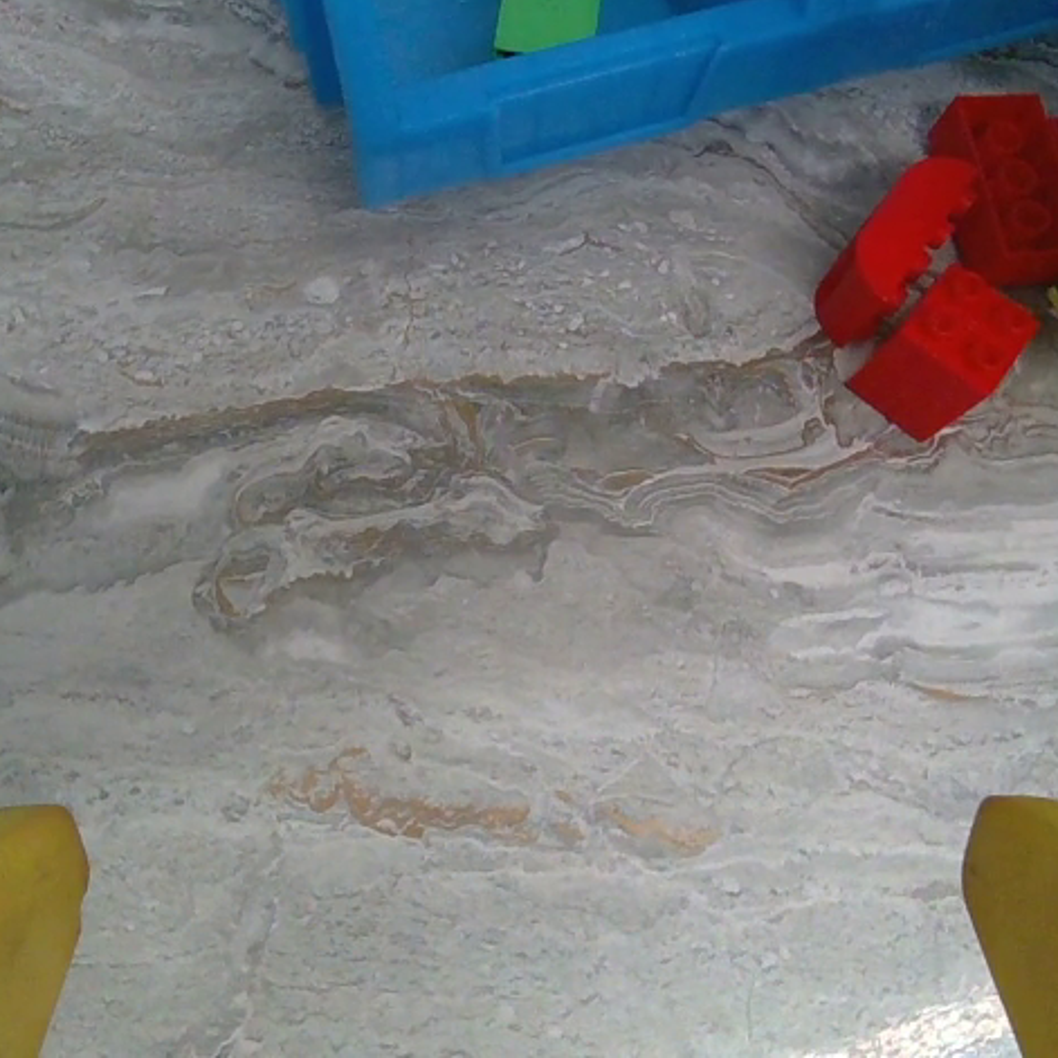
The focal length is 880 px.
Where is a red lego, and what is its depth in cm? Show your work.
Location: (962, 338)
Endpoints: (905, 320), (992, 395)
Span in pixels = √((992 − 905)² + (395 − 320)²) = 115 px
Physical span ≈ 3.3 cm
Distance from the camera = focal length × physical span ÷ span in pixels = 880 × 3.3 ÷ 115 = 25.3 cm
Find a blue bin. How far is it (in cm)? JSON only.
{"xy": [443, 113], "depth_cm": 24.3}
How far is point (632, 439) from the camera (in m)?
0.280
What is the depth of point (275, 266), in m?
0.286
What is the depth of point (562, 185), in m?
0.304
